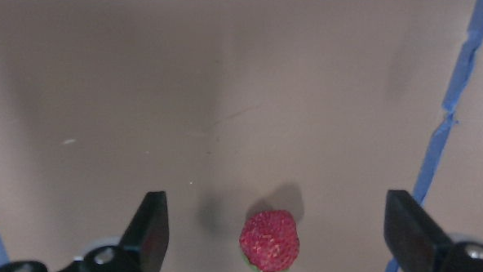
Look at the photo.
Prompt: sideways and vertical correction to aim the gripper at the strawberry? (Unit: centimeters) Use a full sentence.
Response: Before approaching the strawberry, the arm must first move 0.1 centimeters left and 3.3 centimeters down.

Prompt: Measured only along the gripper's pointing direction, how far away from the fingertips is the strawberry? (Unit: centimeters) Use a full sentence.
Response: The gripper's remaining advance to be level with the strawberry is 2.5 centimeters.

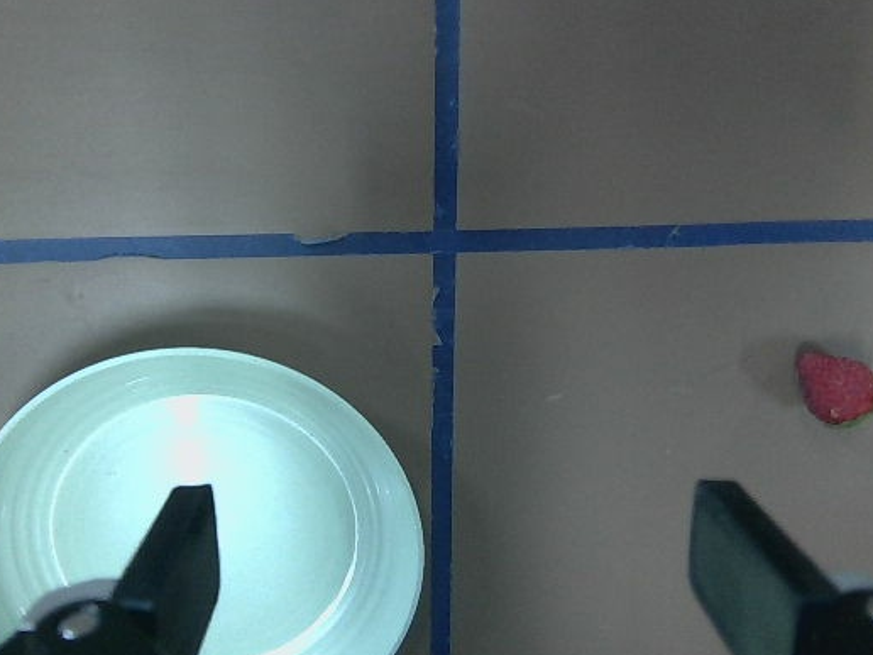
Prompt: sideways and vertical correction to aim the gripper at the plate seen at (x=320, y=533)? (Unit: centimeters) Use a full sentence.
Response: Before approaching the plate, the arm must first move 5.0 centimeters left and 10.3 centimeters down.

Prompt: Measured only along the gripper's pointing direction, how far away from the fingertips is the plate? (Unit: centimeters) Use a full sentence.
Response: The gripper's remaining advance to be level with the plate is 18.5 centimeters.

